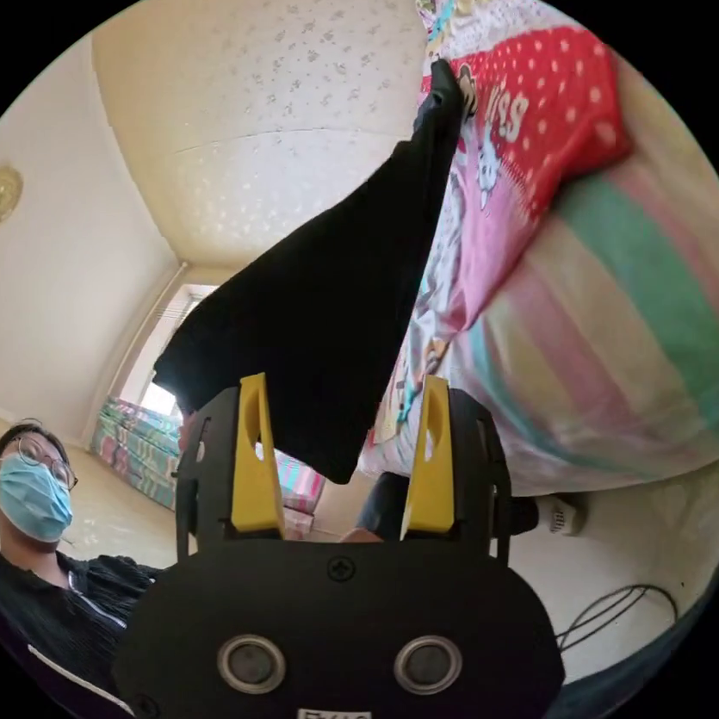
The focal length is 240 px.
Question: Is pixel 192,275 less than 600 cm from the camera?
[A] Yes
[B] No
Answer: A

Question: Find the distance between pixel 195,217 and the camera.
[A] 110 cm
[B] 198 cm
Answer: B

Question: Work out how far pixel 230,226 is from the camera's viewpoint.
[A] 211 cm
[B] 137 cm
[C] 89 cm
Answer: A

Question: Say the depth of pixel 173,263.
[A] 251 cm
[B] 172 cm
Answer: A

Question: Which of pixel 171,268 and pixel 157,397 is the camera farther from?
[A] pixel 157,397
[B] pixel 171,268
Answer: B

